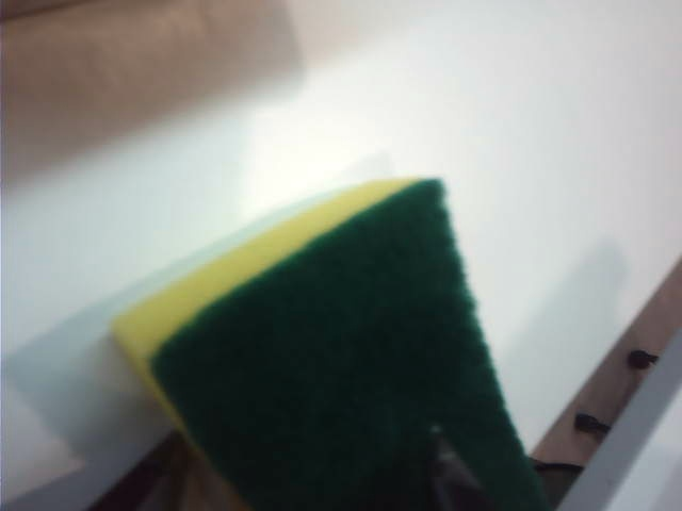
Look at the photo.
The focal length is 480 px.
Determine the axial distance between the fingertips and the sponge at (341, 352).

0.7 in

